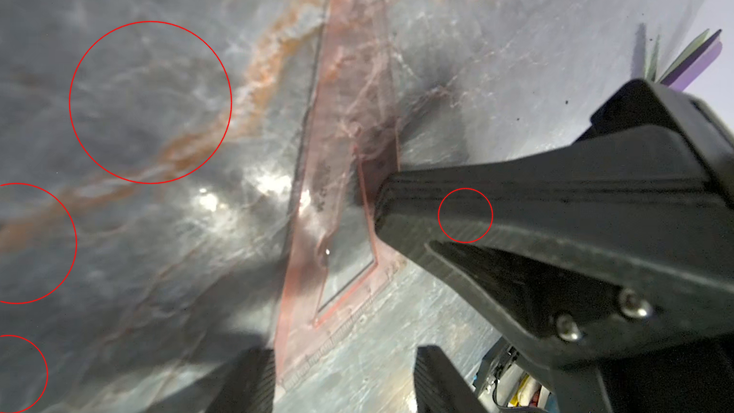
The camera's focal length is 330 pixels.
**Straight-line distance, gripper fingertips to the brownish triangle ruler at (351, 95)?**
7.2 centimeters.

